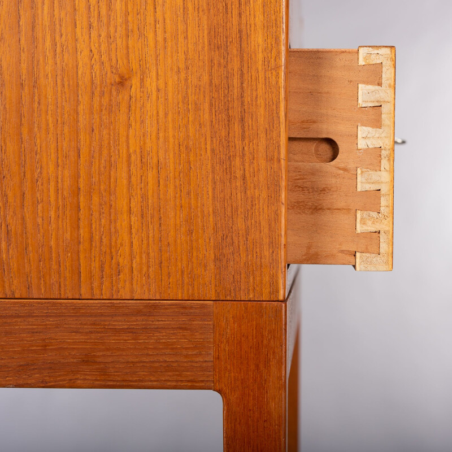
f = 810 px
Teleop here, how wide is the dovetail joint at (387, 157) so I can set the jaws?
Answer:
It's about 2.0 centimetres across.
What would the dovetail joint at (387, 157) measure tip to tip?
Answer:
12.4 centimetres end to end.
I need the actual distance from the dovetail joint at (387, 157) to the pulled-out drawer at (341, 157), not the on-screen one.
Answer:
2.5 centimetres
